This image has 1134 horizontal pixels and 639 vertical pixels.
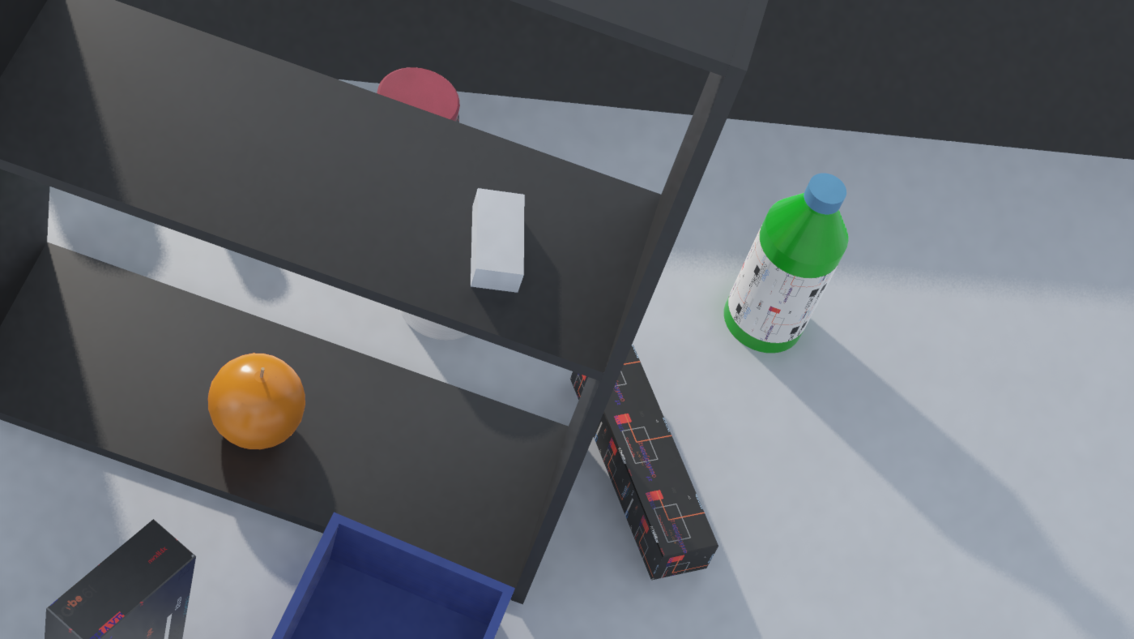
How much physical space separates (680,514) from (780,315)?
204 mm

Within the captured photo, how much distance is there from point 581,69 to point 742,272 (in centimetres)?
34.5

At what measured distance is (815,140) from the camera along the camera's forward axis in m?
1.941

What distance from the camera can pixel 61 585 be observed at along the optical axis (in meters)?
1.532

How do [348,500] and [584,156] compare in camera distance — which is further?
[584,156]

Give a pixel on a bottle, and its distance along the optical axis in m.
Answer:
(788, 267), 1.702 m

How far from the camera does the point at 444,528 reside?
5.299 feet

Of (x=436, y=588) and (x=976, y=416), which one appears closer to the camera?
(x=436, y=588)

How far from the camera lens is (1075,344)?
1868 mm

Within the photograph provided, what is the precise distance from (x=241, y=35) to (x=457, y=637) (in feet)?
2.129

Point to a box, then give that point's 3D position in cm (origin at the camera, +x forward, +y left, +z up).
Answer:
(650,477), at (164.9, -6.3, -11.9)

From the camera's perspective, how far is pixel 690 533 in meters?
1.628

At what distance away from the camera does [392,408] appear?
166.7 cm

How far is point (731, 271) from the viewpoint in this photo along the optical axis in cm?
183.2

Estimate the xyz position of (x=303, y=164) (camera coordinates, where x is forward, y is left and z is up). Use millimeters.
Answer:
(1415, 170, 100)

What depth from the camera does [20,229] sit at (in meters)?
1.592

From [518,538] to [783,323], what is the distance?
0.966ft

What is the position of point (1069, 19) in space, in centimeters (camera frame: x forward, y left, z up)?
(200.1, -45.9, 27.4)
